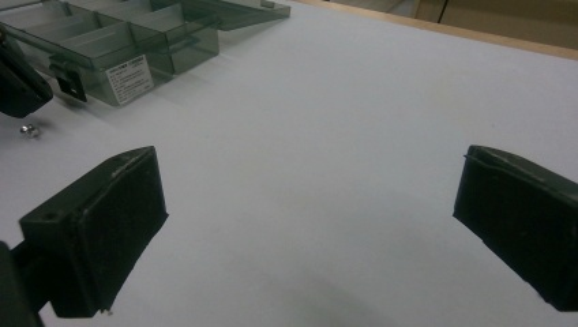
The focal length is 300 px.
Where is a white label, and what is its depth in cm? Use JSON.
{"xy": [128, 75], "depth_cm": 22.8}
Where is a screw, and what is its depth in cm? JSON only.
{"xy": [29, 130], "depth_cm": 21.3}
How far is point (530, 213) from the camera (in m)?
0.067
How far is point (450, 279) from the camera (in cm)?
14.0
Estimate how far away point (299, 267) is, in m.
0.144
